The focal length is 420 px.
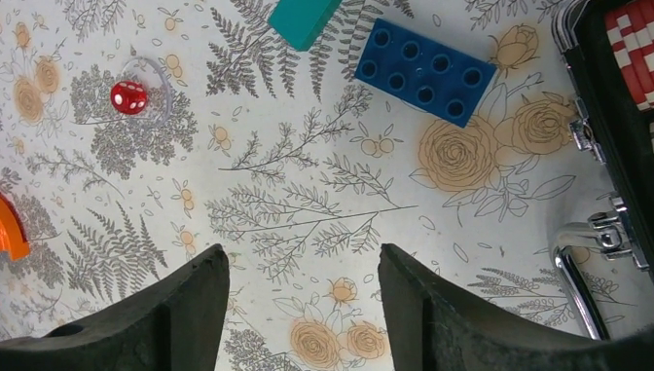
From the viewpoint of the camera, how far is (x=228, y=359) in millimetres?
347

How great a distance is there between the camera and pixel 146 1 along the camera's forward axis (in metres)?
0.281

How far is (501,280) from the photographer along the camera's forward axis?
0.235m

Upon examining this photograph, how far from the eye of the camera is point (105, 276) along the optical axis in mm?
387

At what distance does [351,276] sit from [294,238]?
4.6 cm

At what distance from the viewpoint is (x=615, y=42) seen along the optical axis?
150 mm

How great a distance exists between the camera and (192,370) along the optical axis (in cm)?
10.0

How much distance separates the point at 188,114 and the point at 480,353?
0.270 meters

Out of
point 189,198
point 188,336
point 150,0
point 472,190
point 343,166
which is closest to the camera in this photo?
point 188,336

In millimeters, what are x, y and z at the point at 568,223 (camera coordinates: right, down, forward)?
(114, 18, 204)

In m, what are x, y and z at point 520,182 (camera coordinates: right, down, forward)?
(0.097, -0.001, 0.218)

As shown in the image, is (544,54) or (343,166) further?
(343,166)

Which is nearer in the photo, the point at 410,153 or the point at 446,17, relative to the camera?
the point at 446,17

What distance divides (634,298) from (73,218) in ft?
1.400

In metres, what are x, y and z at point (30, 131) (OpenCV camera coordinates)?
(-0.273, -0.050, 0.373)

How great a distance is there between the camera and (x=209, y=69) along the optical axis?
275 millimetres

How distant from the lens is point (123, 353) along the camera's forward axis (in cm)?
6.3

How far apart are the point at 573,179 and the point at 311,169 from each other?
0.140 metres

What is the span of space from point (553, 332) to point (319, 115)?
195mm

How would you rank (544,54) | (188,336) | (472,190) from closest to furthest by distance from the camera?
(188,336)
(544,54)
(472,190)

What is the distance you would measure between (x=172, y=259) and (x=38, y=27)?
0.714 feet

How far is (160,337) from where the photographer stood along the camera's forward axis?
0.257 feet

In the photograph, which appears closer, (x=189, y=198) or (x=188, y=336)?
(x=188, y=336)
